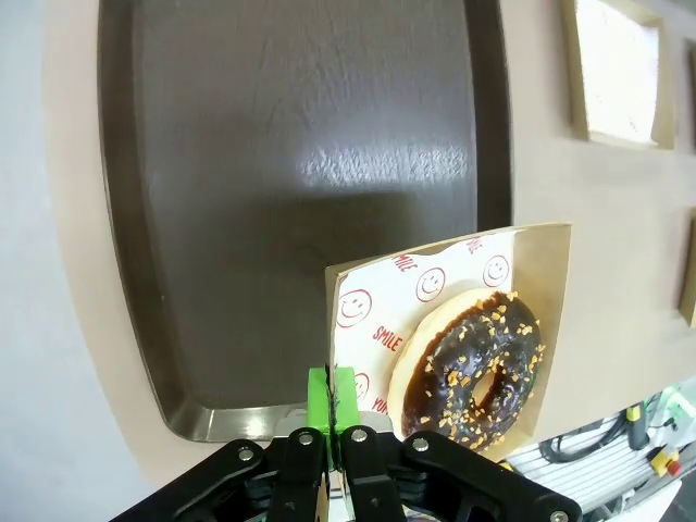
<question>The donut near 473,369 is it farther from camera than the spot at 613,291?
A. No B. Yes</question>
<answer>A</answer>
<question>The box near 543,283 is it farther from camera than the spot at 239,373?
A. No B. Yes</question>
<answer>A</answer>
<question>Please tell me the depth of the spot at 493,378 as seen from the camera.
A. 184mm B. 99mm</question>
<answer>A</answer>
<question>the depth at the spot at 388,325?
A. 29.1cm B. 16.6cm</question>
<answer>B</answer>
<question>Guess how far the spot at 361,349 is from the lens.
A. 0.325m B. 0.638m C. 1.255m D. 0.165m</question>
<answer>D</answer>
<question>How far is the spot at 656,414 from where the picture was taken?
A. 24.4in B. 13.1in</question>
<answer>A</answer>
